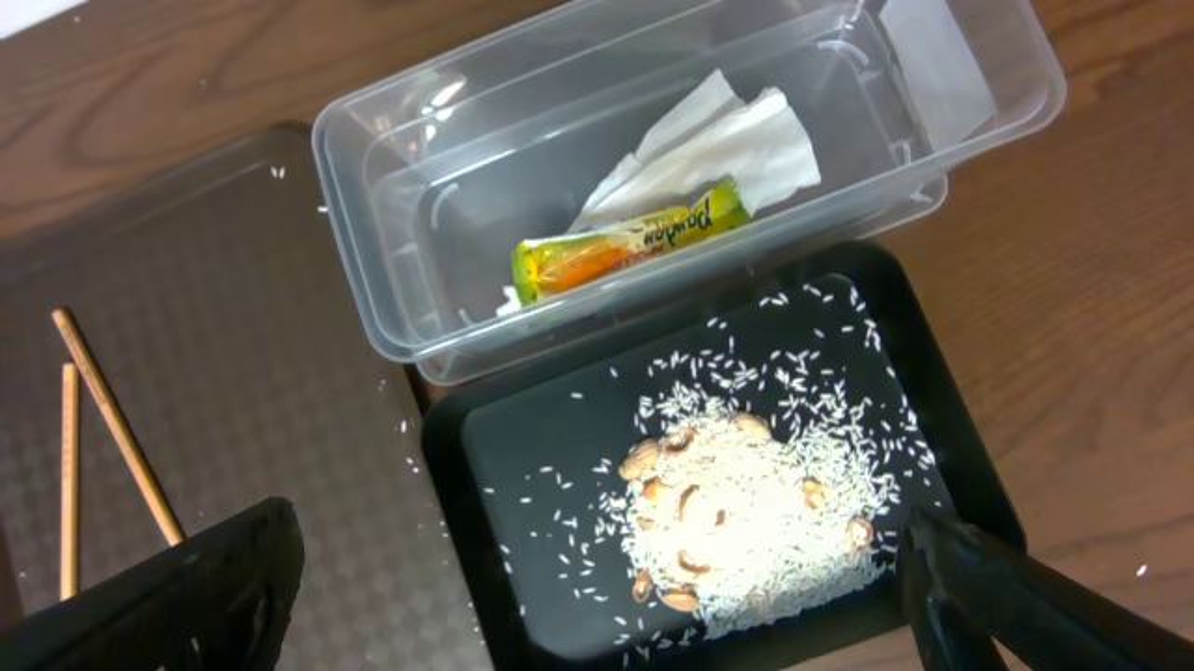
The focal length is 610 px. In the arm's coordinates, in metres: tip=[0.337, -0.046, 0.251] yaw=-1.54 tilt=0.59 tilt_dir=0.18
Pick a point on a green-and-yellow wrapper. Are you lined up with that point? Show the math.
Green-and-yellow wrapper: at (562, 261)
Spot straight below the gripper: (639, 463)
Gap right in the image: about -0.041 m
Gap up in the image: about 0.109 m
Image right, in the arm's axes = (cos(yaw), sin(yaw)) = (cos(-1.54), sin(-1.54)) = (0.031, -1.000)
Image up, in the arm's axes = (-sin(yaw), cos(yaw)) = (1.000, 0.031)
Move = gap right * image right + gap up * image up = -0.041 * (0.031, -1.000) + 0.109 * (1.000, 0.031) = (0.108, 0.044) m
New position = tip + move = (0.337, -0.046) + (0.108, 0.044) = (0.445, -0.002) m
Distance to move = sqrt(0.108^2 + 0.044^2) = 0.117 m
Lined up (within 0.02 m)? 0.117 >= 0.02, so no
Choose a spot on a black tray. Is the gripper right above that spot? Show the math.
Black tray: at (512, 427)
Spot straight below the gripper: (639, 463)
Gap right in the image: about -0.075 m
Gap up in the image: about 0.020 m
Image right, in the arm's axes = (cos(yaw), sin(yaw)) = (cos(-1.54), sin(-1.54)) = (0.031, -1.000)
Image up, in the arm's axes = (-sin(yaw), cos(yaw)) = (1.000, 0.031)
Move = gap right * image right + gap up * image up = -0.075 * (0.031, -1.000) + 0.020 * (1.000, 0.031) = (0.018, 0.076) m
New position = tip + move = (0.337, -0.046) + (0.018, 0.076) = (0.355, 0.030) m
Distance to move = sqrt(0.018^2 + 0.076^2) = 0.078 m
Lined up (within 0.02 m)? 0.078 >= 0.02, so no
